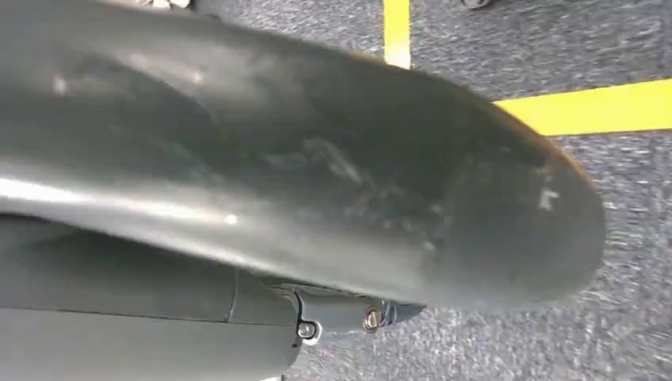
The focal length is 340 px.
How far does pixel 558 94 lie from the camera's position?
1.605 ft

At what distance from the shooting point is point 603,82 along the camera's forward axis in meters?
0.455

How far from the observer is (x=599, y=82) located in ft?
1.502

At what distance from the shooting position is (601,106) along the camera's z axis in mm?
458

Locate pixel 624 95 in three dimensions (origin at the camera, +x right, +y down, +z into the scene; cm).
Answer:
(37.4, -12.6, 44.1)

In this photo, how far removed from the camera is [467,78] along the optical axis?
57.2 centimetres

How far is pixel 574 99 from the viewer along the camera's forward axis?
47.6cm

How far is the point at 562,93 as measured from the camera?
486mm

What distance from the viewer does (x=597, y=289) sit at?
1.578ft

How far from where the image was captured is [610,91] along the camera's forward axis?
450 mm
